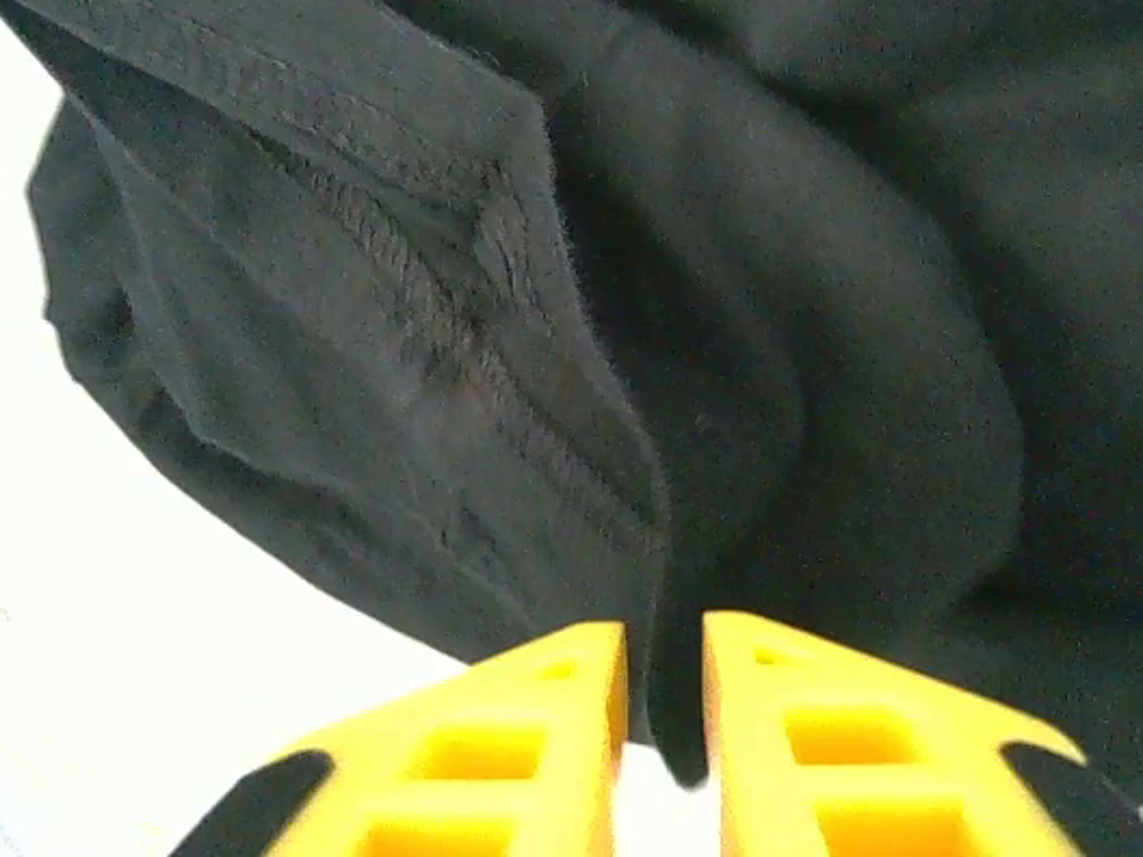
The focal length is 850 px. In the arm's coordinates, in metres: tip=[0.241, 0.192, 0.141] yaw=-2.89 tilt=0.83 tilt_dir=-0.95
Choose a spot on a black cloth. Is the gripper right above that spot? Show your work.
Black cloth: at (644, 223)
Spot straight below the gripper: (853, 631)
Offset right in the picture ≈ -0.011 m
Offset up in the picture ≈ 0.066 m
Picture right, in the arm's axes = (cos(yaw), sin(yaw)) = (cos(-2.89), sin(-2.89)) = (-0.969, -0.249)
Picture up, in the arm's axes = (-sin(yaw), cos(yaw)) = (0.249, -0.969)
Move = offset right × picture right + offset up × picture up = -0.011 × (-0.969, -0.249) + 0.066 × (0.249, -0.969) = (0.027, -0.061) m
Goal = tip + move = (0.241, 0.192) + (0.027, -0.061) = (0.268, 0.131) m
Length of the move = √(0.027² + (-0.061)²) = 0.067 m
Lined up (within 0.02 m)? 0.067 ≥ 0.02, so no
